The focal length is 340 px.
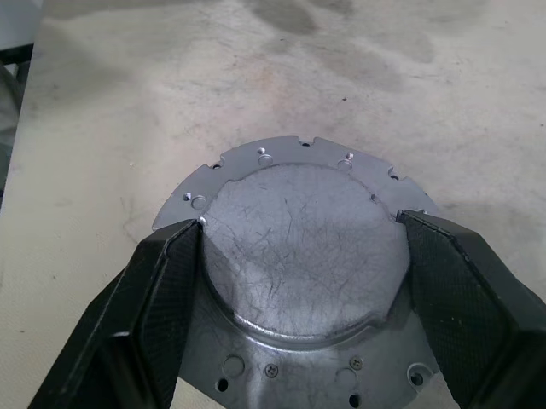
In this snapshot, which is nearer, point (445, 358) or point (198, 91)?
point (445, 358)

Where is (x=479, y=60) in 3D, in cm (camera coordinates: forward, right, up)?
(19.0, 12.0, 8.2)

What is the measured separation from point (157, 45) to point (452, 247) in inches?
8.69

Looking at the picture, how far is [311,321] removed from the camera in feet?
0.268

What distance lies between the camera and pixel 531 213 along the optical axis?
139mm

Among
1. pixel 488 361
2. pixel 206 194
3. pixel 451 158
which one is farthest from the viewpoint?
pixel 451 158

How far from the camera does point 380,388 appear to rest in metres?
0.077

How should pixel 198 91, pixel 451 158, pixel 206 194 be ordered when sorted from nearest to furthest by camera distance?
pixel 206 194
pixel 451 158
pixel 198 91

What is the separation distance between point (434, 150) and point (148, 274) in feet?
0.472

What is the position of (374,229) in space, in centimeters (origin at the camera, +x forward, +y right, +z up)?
(9.5, 3.0, -0.7)

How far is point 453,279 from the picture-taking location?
0.237ft

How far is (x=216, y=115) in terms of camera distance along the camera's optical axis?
185 millimetres

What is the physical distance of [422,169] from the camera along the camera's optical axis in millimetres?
155

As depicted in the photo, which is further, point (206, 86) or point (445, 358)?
point (206, 86)

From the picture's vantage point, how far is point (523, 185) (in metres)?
0.146

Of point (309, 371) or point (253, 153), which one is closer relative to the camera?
point (309, 371)

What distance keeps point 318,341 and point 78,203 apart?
136mm

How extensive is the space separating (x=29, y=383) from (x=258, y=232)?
4.22 inches

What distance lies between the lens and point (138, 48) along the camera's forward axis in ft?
0.730

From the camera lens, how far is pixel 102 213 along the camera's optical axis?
15.7 centimetres

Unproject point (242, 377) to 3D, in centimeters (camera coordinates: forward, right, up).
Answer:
(7.9, -0.6, -4.1)

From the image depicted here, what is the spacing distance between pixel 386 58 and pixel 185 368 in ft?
0.633
